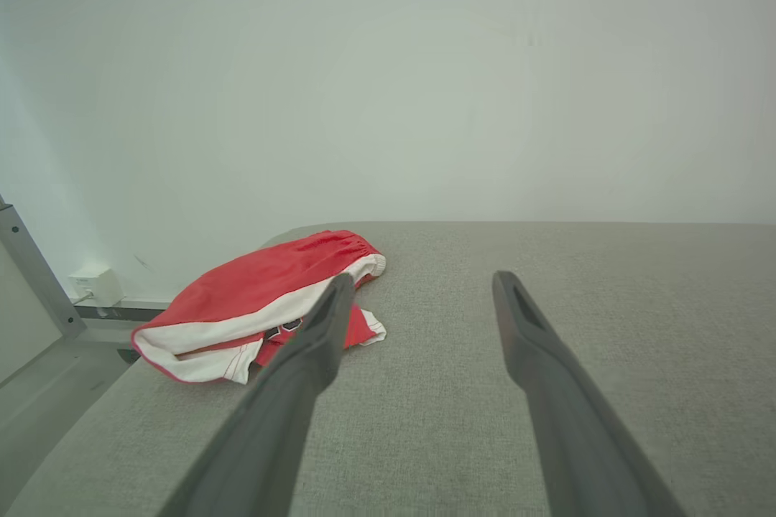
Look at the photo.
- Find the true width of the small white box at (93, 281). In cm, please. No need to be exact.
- ~10 centimeters
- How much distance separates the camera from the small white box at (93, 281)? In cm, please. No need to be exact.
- ~78 centimeters
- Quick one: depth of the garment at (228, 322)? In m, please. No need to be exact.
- ~0.27 meters
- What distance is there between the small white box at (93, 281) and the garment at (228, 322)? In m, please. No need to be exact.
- ~0.79 meters
